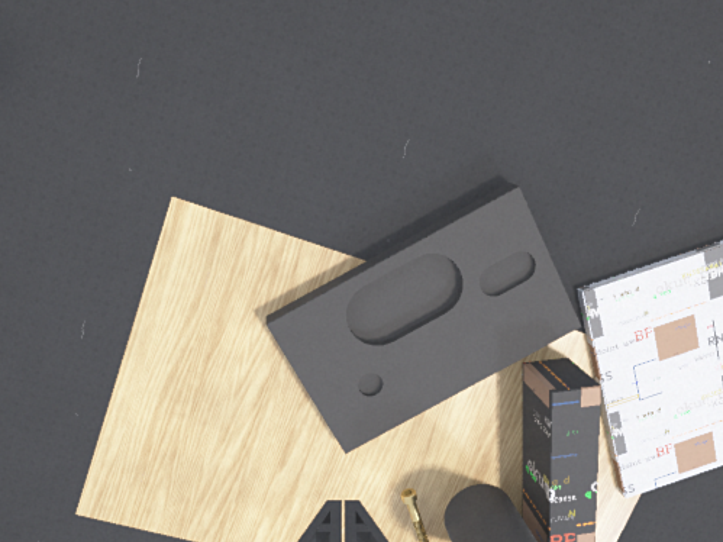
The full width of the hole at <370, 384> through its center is 0.7 in.
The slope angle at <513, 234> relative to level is 0 degrees.
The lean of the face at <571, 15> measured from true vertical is 90 degrees.
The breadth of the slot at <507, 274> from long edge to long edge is 0.9 in.
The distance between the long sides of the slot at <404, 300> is 1.9 in.
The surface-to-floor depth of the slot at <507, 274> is 0.2 in.
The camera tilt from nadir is 17 degrees.
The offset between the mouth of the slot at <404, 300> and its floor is 0.3 in.
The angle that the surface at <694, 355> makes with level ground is 0 degrees.
